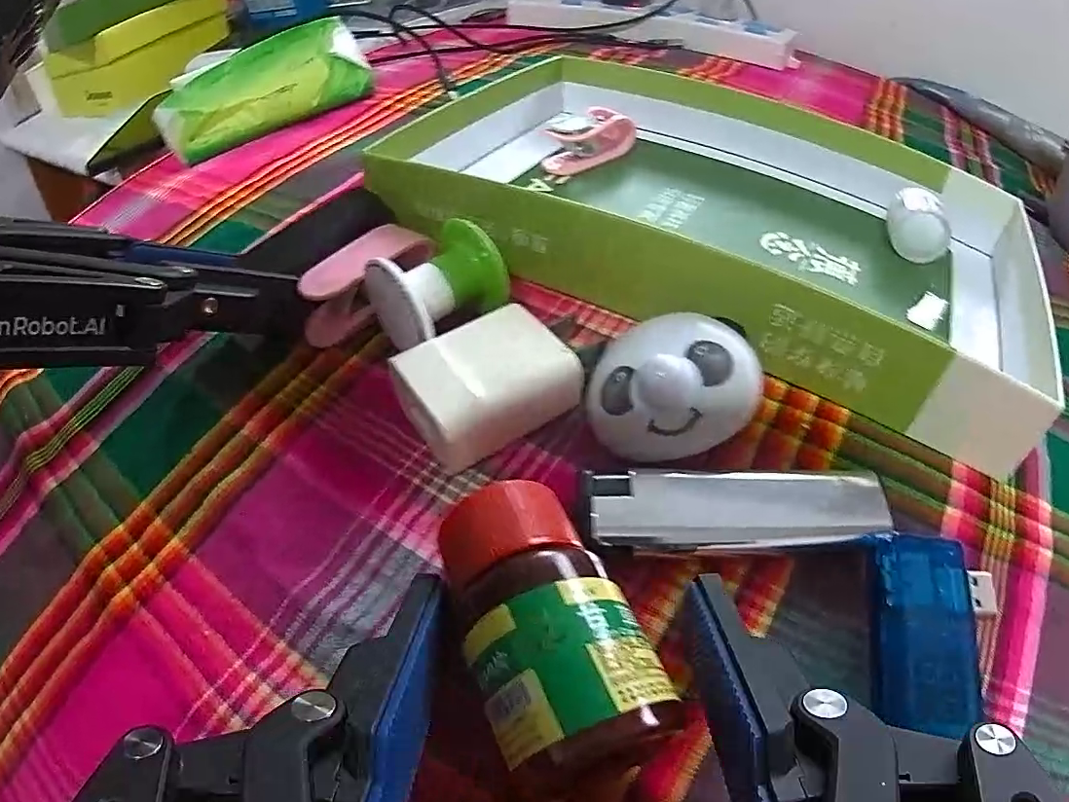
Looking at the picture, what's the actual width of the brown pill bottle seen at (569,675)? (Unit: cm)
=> 3.0
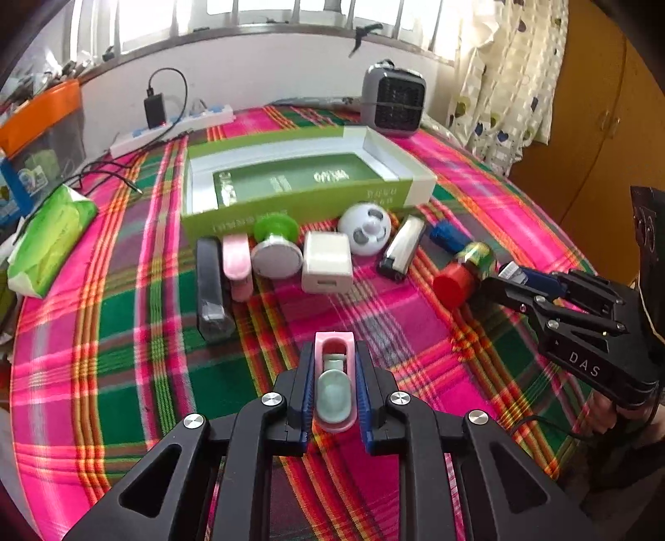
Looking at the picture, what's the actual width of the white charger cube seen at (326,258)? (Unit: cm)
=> 3.1
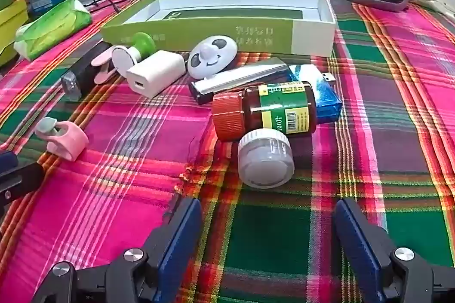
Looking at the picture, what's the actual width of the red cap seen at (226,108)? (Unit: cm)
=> 1.7
